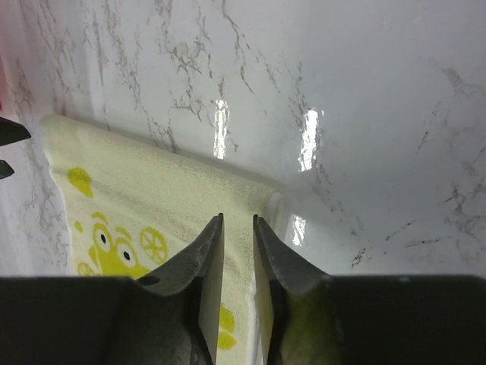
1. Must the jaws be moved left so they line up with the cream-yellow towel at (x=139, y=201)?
yes
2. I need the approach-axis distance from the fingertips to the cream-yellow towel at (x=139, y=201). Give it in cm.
around 5.7 centimeters
